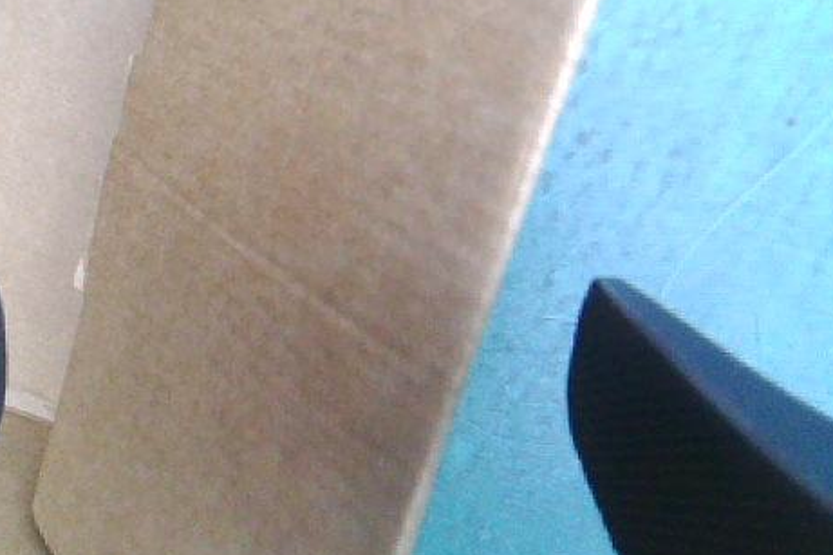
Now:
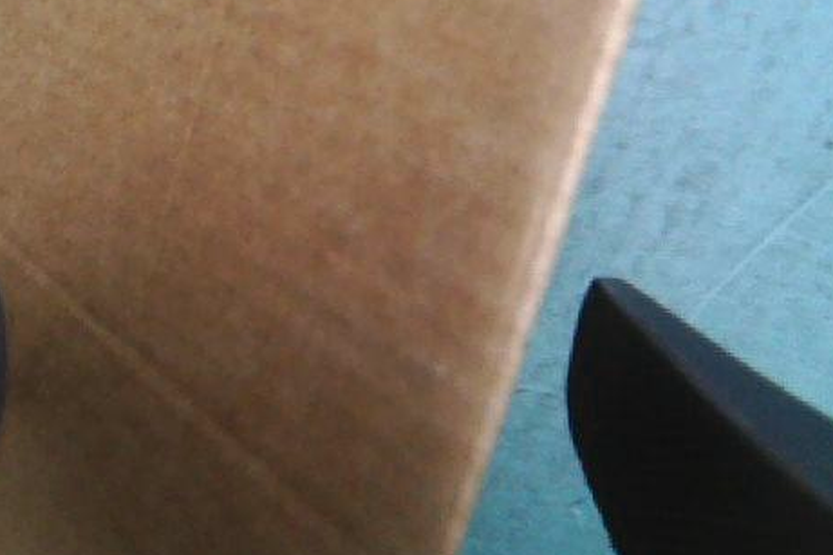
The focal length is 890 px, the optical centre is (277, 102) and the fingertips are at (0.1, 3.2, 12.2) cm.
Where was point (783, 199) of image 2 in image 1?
[754, 166]
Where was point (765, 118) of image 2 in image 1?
[739, 101]
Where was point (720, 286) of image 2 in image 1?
[704, 235]
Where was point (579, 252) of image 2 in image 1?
[593, 208]
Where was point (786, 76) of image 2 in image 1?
[756, 68]
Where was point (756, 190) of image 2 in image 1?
[732, 159]
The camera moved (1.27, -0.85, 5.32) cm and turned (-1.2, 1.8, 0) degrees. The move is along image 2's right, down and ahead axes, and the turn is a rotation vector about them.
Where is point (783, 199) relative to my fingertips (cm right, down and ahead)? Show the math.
Match in image 1: (754, 166)
Lens distortion: small
Corrected for the turn = (754, 166) rotated by (1.2, -1.8, 0) degrees = (718, 146)
Parallax in x = 718 - 783 = -65 px
Pixels from centre = 718 - 277 = 441 px
Depth = (focal length · move right - pixels from centre · move ahead) / parallax = (890 · 1.27 - 441 · 5.32) / (-65) = (1130.3 - 2346.12) / (-65) = -1215.82 / (-65) = 18.7 cm
Right of the camera ≈ 10.4 cm
Down from the camera ≈ 2.0 cm
Offset = (right, down, depth) - fingertips = (10.4, 2.0, 18.7) - (0.1, 3.2, 12.2) = (10.3, -1.2, 6.5) cm
Between the fingers? no
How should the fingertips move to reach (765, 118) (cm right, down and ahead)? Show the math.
Match in image 1: (739, 101)
Lens distortion: small
Corrected for the turn = (739, 101) rotated by (1.2, -1.8, 0) degrees = (704, 83)
Parallax in x = 704 - 765 = -61 px
Pixels from centre = 704 - 277 = 427 px
Depth = (focal length · move right - pixels from centre · move ahead) / parallax = (890 · 1.27 - 427 · 5.32) / (-61) = (1130.3 - 2271.64) / (-61) = -1141.34 / (-61) = 18.7 cm
Right of the camera ≈ 10.1 cm
Down from the camera ≈ 0.3 cm
Offset = (right, down, depth) - fingertips = (10.1, 0.3, 18.7) - (0.1, 3.2, 12.2) = (10.0, -2.9, 6.5) cm
Between the fingers? no
